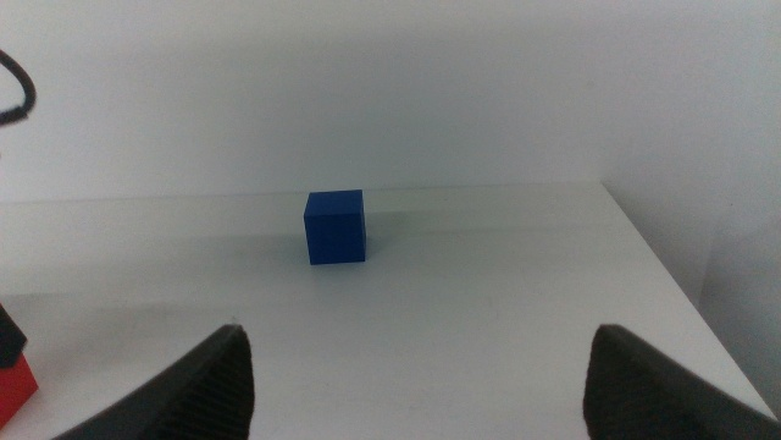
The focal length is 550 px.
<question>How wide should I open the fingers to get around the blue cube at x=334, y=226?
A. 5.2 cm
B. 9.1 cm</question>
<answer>A.</answer>
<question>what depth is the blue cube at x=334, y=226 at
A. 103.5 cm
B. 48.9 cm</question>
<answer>B.</answer>
